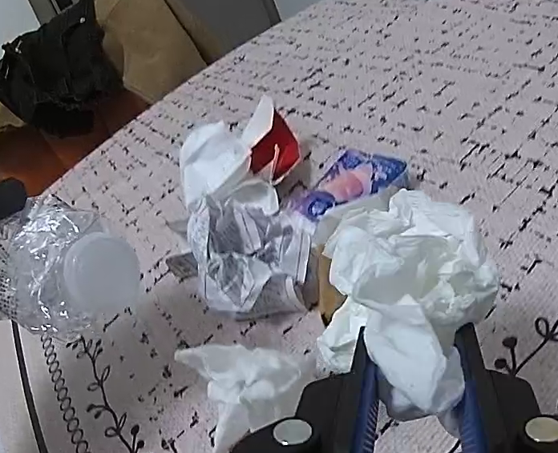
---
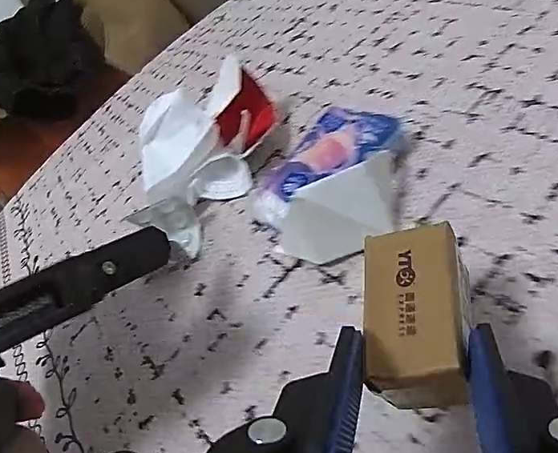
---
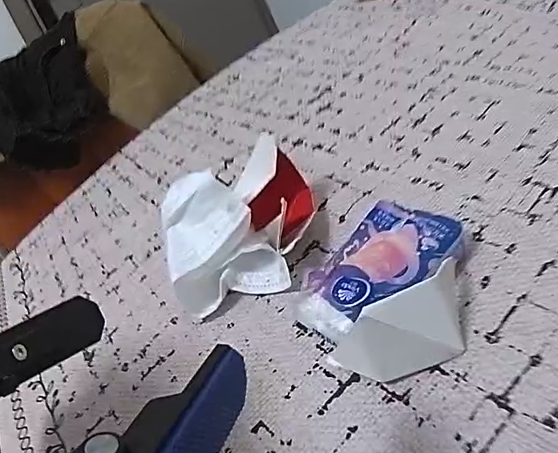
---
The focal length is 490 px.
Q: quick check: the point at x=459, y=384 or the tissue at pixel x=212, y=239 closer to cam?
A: The point at x=459, y=384
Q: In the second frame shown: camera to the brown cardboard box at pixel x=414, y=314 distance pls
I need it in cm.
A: 12.3 cm
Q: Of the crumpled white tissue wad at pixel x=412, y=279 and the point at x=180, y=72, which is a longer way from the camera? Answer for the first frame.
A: The point at x=180, y=72
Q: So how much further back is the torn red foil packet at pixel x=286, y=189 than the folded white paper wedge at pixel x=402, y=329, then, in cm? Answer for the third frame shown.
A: 10.3 cm
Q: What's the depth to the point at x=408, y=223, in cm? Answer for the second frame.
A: 20.8 cm
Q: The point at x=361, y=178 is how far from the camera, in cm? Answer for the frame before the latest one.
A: 20.3 cm
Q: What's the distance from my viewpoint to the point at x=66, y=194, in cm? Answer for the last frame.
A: 82.7 cm
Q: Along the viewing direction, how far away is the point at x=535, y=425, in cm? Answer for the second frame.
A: 7.1 cm
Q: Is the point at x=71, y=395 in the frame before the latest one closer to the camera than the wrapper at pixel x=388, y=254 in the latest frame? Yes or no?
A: No
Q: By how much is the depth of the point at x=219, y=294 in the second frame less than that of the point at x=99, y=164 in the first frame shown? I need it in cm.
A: 33.7 cm
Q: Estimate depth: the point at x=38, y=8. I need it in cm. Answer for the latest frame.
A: 143.2 cm
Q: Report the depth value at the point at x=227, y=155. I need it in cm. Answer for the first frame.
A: 34.4 cm
